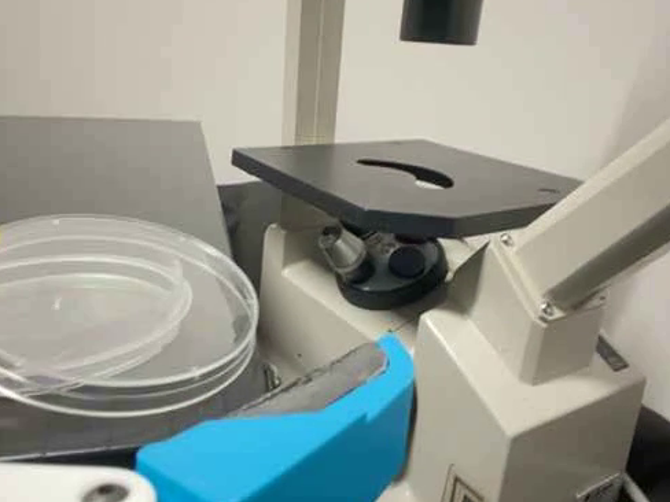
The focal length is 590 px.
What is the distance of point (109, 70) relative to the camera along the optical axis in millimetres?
851

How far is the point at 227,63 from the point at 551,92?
0.47m

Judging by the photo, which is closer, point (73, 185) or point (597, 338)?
point (597, 338)

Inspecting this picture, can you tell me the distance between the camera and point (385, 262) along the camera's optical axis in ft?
1.27

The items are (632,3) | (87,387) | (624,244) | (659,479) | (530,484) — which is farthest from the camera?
(632,3)

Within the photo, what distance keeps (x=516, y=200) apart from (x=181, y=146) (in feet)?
1.05

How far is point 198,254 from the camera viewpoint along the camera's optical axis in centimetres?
27.2

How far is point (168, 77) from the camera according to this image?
85.7 cm

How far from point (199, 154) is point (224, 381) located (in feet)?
1.17

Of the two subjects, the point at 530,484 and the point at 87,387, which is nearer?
the point at 87,387

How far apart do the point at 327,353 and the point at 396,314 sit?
60mm

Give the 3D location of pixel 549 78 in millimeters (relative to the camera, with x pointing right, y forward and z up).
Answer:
(200, 572, 160)

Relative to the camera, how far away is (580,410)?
1.009 feet

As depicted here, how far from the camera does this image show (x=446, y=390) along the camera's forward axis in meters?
0.31

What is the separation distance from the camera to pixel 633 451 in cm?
39.2

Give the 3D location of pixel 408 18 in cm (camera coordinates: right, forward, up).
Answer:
(4.2, 35.6, 13.5)

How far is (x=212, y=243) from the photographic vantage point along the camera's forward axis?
0.31 m
